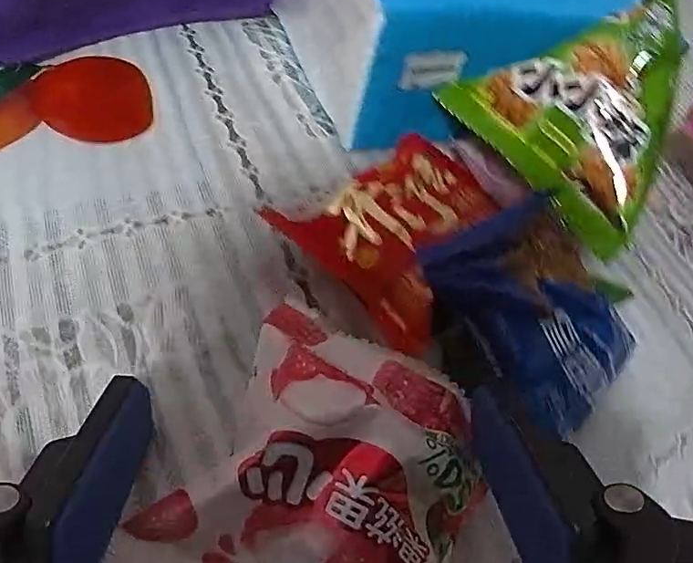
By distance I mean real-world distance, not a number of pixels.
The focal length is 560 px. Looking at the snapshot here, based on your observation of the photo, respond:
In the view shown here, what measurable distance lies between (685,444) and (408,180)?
0.118 metres

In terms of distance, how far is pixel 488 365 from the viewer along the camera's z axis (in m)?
0.143

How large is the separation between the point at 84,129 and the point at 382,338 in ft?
0.381

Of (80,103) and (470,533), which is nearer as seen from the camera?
(470,533)

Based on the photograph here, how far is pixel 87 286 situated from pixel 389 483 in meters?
0.091

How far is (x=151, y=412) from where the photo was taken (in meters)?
0.116

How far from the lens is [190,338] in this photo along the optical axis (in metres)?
0.135

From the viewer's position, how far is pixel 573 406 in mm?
130

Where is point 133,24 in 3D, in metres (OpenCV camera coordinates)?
(-0.084, -0.101, 0.194)

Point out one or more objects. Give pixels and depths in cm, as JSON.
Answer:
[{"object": "strawberry-print white packet", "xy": [321, 510], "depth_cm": 9.7}]

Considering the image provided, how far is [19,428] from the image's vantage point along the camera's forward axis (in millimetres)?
111

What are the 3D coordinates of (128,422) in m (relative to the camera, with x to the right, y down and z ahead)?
(-0.042, 0.028, 0.101)

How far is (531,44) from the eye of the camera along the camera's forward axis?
6.67 inches

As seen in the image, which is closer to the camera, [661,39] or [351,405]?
[351,405]

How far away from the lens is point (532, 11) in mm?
160

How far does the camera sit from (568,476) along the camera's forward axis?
0.082 m

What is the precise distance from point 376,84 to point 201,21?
9.8 cm

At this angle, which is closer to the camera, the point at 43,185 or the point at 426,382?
the point at 426,382
